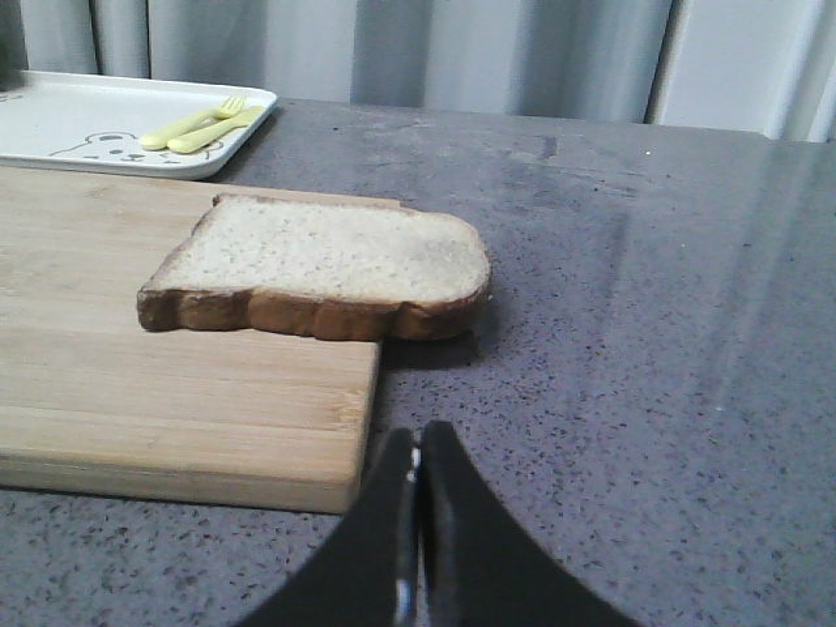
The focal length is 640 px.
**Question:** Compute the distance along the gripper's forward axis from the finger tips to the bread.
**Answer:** 16.2 cm

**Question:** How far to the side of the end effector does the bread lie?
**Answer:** 4.1 cm to the left

